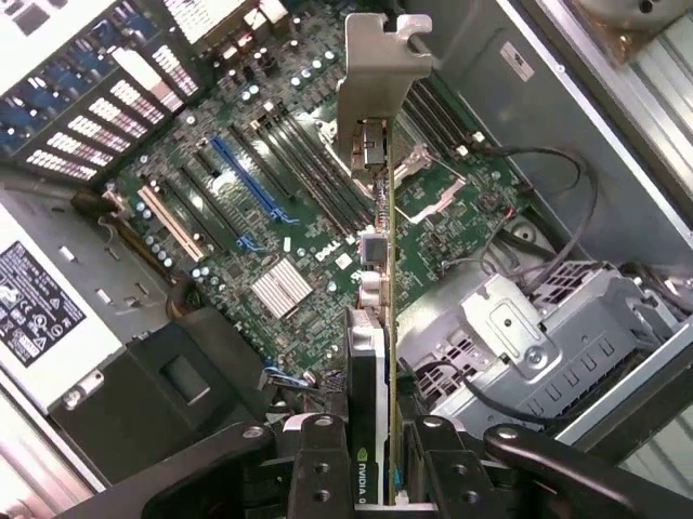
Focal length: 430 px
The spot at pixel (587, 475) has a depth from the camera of 8.2 centimetres.
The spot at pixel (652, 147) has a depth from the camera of 27.3 centimetres.
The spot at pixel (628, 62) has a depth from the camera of 45.1 centimetres.
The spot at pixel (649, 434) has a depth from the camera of 27.8 centimetres.
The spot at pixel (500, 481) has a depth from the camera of 9.5 centimetres.
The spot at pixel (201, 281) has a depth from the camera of 40.4 centimetres.
